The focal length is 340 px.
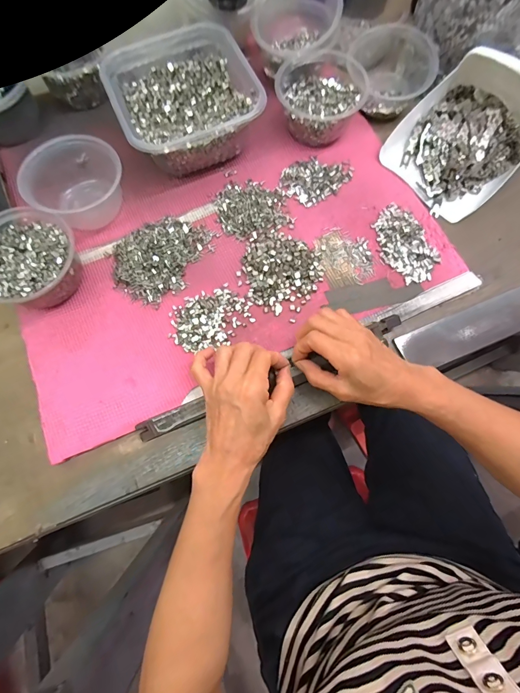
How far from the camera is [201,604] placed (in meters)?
0.29

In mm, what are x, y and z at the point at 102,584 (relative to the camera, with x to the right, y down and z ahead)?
(-443, 668, 965)

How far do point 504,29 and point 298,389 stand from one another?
0.51 m

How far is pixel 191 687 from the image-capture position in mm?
267

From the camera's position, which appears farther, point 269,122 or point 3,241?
point 269,122

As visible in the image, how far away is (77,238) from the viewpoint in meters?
0.44

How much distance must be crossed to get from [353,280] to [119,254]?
29.3 centimetres

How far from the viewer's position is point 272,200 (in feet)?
1.47

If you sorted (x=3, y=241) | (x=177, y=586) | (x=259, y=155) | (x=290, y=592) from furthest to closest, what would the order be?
(x=259, y=155) → (x=290, y=592) → (x=3, y=241) → (x=177, y=586)

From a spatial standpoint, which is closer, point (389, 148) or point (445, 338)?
point (445, 338)

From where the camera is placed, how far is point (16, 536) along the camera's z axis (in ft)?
1.15

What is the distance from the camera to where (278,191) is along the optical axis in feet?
1.50

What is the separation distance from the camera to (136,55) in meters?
0.45

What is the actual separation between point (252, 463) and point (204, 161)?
378 millimetres

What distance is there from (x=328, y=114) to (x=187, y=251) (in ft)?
0.82

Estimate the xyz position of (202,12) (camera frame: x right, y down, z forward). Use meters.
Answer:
(-0.079, -0.463, 0.476)

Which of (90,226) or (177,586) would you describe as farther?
(90,226)

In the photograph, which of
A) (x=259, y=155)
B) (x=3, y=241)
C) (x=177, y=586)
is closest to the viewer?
(x=177, y=586)

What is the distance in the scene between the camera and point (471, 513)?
1.604 ft

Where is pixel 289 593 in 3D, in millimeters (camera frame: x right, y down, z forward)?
(37, 309, 431)

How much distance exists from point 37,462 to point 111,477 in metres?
0.08

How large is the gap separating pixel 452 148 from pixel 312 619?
0.60 m

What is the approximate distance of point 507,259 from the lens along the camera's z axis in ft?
1.43
